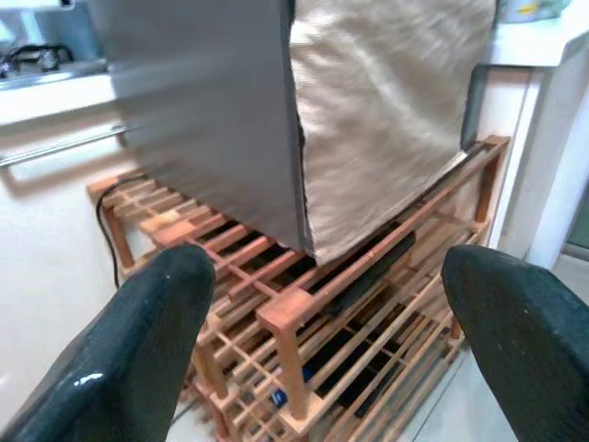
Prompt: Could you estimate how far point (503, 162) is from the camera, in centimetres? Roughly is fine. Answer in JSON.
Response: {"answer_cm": 71}

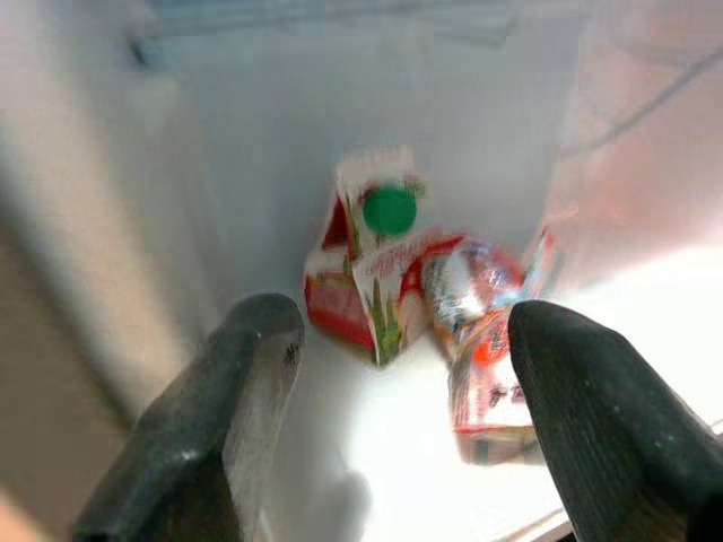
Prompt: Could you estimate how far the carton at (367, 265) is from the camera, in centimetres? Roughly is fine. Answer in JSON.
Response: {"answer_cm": 24}

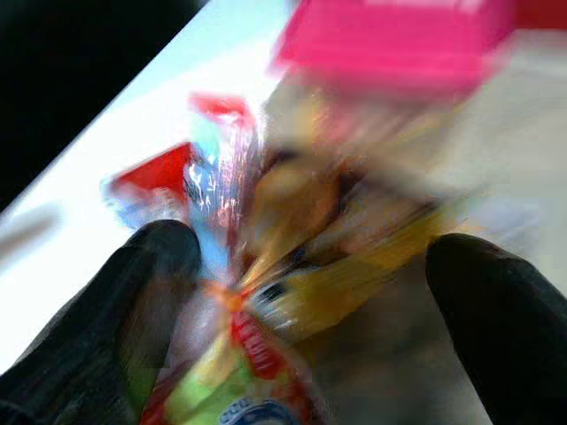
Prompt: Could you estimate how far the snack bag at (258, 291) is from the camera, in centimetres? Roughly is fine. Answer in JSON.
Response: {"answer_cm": 10}

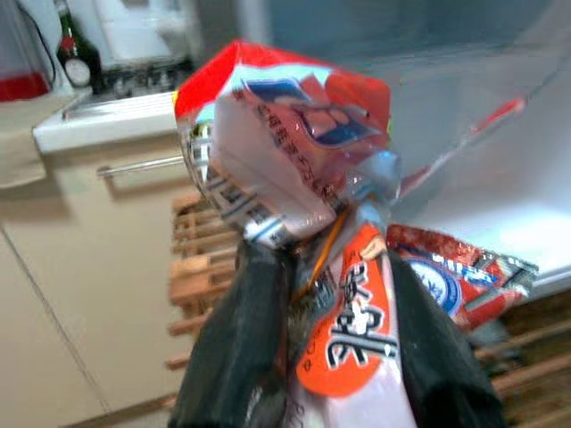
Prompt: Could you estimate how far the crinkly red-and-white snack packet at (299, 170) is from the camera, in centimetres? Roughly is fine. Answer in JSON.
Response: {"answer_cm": 8}

